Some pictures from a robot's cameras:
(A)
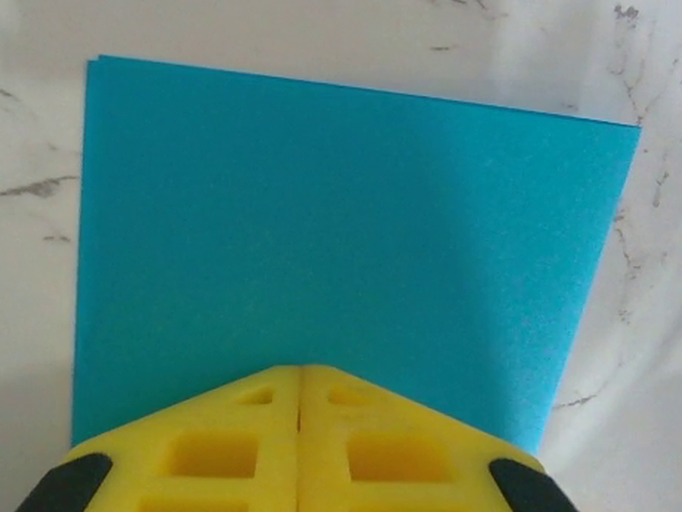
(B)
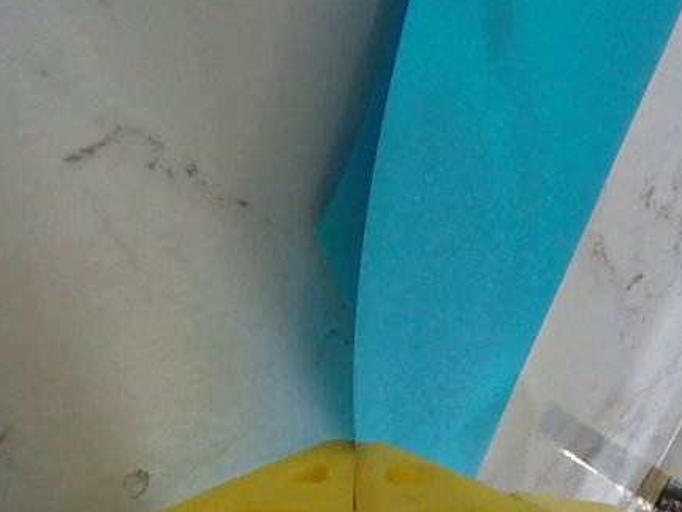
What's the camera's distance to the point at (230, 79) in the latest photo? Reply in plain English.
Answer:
It's 70 mm away.
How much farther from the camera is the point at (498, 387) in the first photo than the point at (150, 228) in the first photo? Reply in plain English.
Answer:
The gap is 47 mm.
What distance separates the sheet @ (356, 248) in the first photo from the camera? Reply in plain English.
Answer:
The camera is 87 mm from the sheet @ (356, 248) in the first photo.
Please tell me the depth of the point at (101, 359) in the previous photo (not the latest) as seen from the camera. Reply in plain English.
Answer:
Close to 73 mm.
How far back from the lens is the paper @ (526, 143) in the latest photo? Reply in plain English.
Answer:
About 120 mm from the camera.
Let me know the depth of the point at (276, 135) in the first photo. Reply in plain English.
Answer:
It's 73 mm away.
